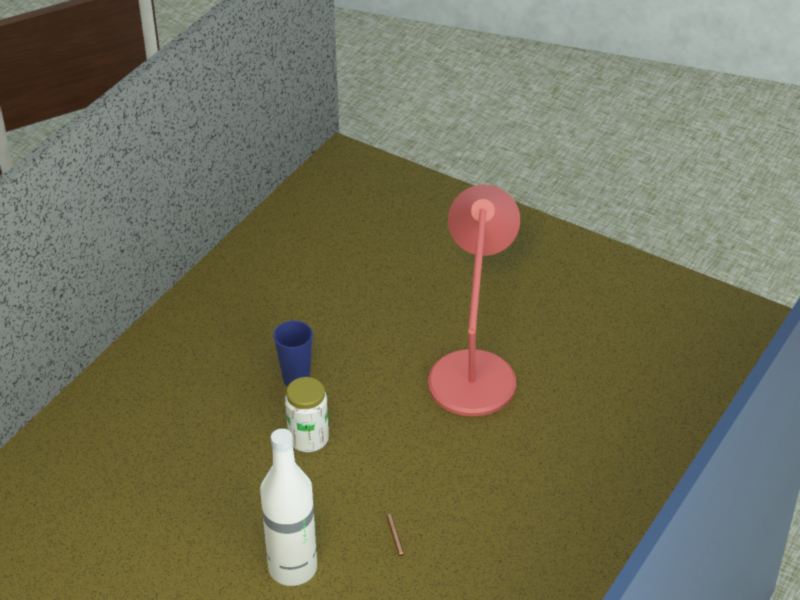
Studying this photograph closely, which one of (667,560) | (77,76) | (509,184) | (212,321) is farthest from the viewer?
(509,184)

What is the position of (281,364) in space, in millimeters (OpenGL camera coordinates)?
(-202, -110, -2785)

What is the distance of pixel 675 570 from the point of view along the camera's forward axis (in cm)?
243.8

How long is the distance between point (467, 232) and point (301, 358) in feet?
1.187

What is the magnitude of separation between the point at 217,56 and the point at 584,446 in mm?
925

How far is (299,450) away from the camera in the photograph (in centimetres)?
270.8

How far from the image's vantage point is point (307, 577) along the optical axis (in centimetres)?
251.7

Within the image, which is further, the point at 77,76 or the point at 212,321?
the point at 77,76

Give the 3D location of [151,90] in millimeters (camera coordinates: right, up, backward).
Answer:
(-413, 348, -2720)

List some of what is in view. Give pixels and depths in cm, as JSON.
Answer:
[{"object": "jar", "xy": [307, 414], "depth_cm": 264.3}]

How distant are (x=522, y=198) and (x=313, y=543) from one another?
6.865 ft

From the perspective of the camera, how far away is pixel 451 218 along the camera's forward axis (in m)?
2.867

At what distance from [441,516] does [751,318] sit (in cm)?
72.2

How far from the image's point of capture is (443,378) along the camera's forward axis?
280.9 cm

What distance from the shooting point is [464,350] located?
9.375 feet

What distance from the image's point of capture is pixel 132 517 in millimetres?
2616

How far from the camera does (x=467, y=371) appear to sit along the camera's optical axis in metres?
2.820

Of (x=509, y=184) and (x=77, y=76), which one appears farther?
(x=509, y=184)
